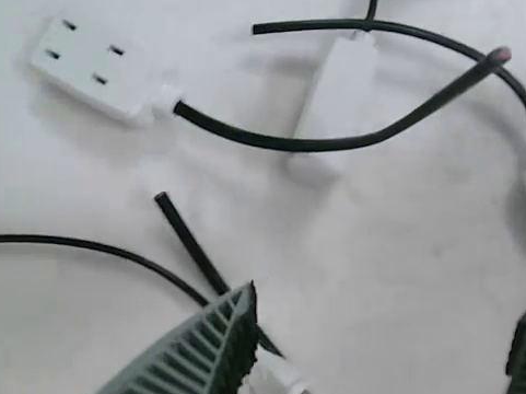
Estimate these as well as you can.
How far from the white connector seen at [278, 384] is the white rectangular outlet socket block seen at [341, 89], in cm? Roughly 11.4 cm in a straight line.
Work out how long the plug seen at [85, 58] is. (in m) 0.056 m or so.
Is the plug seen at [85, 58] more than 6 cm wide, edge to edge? no
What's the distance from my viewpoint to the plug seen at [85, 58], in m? I'd say 0.184 m.
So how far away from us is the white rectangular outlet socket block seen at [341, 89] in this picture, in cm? About 17.8 cm from the camera.
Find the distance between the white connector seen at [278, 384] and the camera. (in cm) Close to 19.0 cm.
